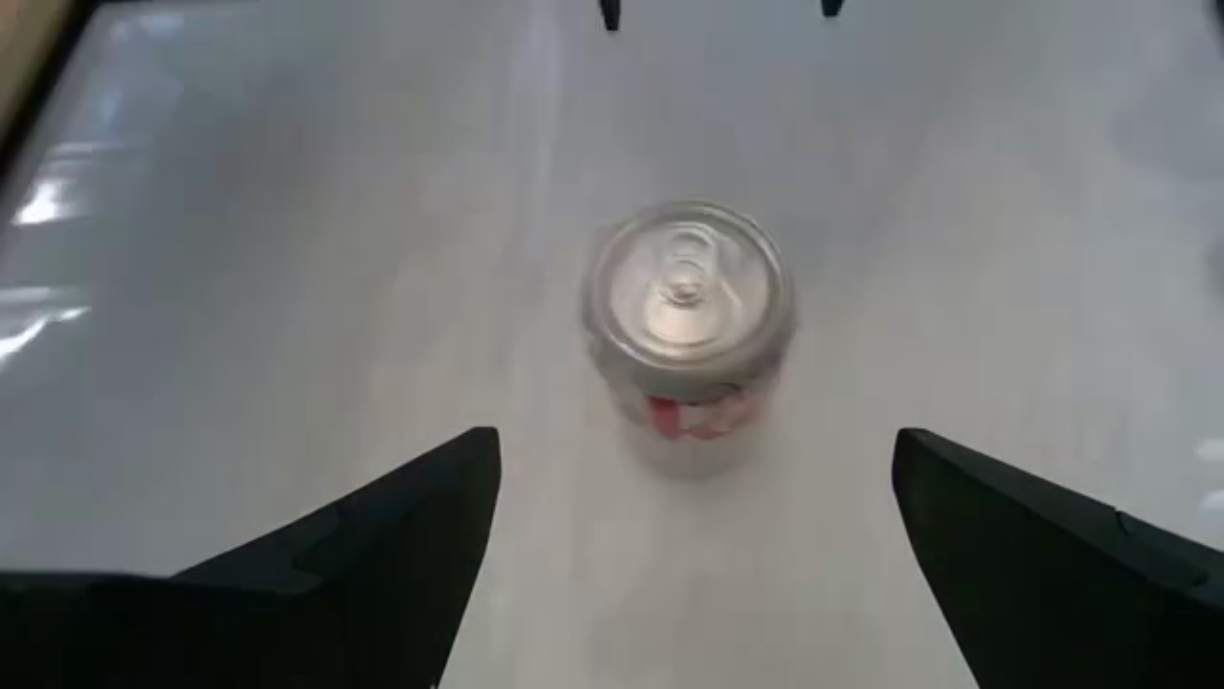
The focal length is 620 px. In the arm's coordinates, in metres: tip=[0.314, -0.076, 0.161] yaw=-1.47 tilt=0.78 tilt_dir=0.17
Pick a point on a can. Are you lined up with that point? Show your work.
Can: pixel (656, 353)
Where the gripper would land if lowered straight down: (674, 559)
Gap right in the image ≈ -0.004 m
Gap up in the image ≈ 0.053 m
Image right, in the arm's axes = (cos(yaw), sin(yaw)) = (cos(-1.47), sin(-1.47)) = (0.101, -0.995)
Image up, in the arm's axes = (-sin(yaw), cos(yaw)) = (0.995, 0.101)
Move = gap right × image right + gap up × image up = -0.004 × (0.101, -0.995) + 0.053 × (0.995, 0.101) = (0.052, 0.009) m
New position = tip + move = (0.314, -0.076) + (0.052, 0.009) = (0.366, -0.067) m
Length of the move = √(0.052² + 0.009²) = 0.053 m
Lined up (within 0.02 m)? 0.053 ≥ 0.02, so no
